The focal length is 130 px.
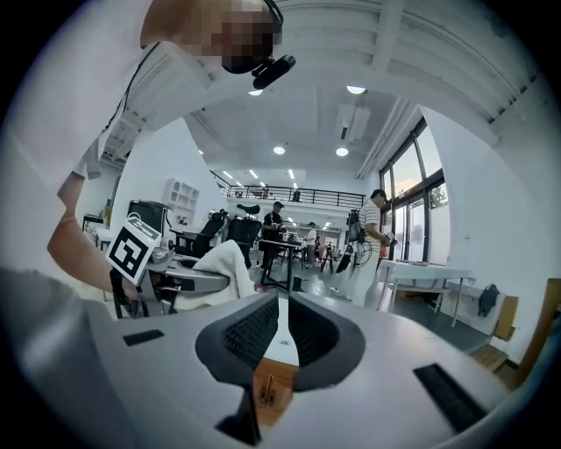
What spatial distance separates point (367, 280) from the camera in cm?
138.0

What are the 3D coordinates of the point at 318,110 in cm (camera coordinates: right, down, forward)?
(135.3, -441.4, 402.8)

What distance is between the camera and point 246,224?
1792mm

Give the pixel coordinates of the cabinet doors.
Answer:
[273, 386]

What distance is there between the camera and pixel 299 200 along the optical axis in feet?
24.859

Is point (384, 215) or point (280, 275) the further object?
point (384, 215)

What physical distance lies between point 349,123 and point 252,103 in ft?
12.676

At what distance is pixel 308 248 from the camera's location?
188.73 inches

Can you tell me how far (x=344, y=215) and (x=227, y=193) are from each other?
7.254 metres

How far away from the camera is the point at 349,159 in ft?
20.253

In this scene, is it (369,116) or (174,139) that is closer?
(174,139)

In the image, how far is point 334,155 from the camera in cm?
628.2

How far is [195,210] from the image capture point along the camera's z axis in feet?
12.897

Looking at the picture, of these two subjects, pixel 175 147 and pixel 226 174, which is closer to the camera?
pixel 175 147

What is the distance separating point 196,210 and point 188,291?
4.800 meters

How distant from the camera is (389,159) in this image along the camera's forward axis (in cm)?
441.5

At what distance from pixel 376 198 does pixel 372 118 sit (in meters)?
4.644

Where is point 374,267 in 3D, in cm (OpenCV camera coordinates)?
(111.9, 52.9, 138.4)
